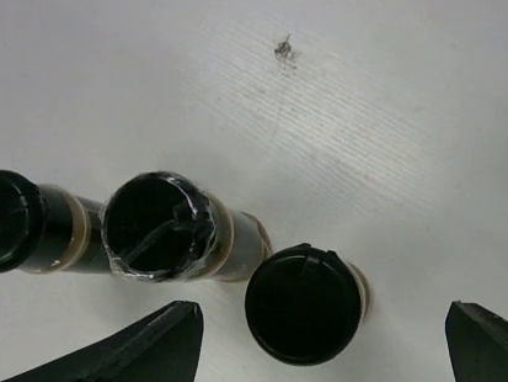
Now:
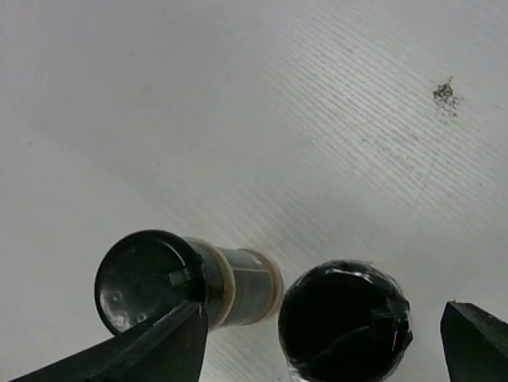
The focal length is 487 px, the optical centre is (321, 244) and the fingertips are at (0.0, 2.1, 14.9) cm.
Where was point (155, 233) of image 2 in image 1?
[1, 172]
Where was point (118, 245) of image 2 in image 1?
out of view
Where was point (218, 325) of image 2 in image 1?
[67, 267]
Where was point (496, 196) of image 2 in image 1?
[336, 134]
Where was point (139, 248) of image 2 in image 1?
out of view
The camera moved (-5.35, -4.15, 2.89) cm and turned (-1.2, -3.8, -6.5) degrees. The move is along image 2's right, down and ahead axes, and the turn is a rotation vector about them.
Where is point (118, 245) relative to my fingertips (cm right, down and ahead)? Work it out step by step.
Same point in image 1: out of view, so can't triangulate
Depth by eye ≈ 16.6 cm
Right of the camera = (x - centre x) · depth / focal length = (118 - 321) · 16.6 / 487 = -6.9 cm
Down from the camera = (y - centre y) · depth / focal length = (245 - 244) · 16.6 / 487 = 0.0 cm
Offset = (right, down, depth) - fingertips = (-6.9, 0.0, 16.6) - (0.0, 2.1, 14.9) = (-6.9, -2.1, 1.7) cm
Would closing now pinch that exact spot? no
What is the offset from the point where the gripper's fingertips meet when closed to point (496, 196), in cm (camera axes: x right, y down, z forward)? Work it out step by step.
Same point in image 1: (336, 134)
Lens distortion: small
Without the rotation = (336, 134) rotated by (1.2, 3.8, 6.5) degrees = (382, 127)
Disparity in x = 382 - 496 = -114 px
Pixels from centre = 382 - 321 = 61 px
Depth = (focal length · move right - pixels from centre · move ahead) / disparity = (487 · (-5.35) - 61 · 2.89) / (-114) = (-2605.45 - 176.29) / (-114) = -2781.74 / (-114) = 24.4 cm
Right of the camera = (x - centre x) · depth / focal length = (496 - 321) · 24.4 / 487 = 8.8 cm
Down from the camera = (y - centre y) · depth / focal length = (196 - 244) · 24.4 / 487 = -2.4 cm
Offset = (right, down, depth) - fingertips = (8.8, -2.4, 24.4) - (0.0, 2.1, 14.9) = (8.8, -4.5, 9.5) cm
Would closing now pinch that exact spot? no
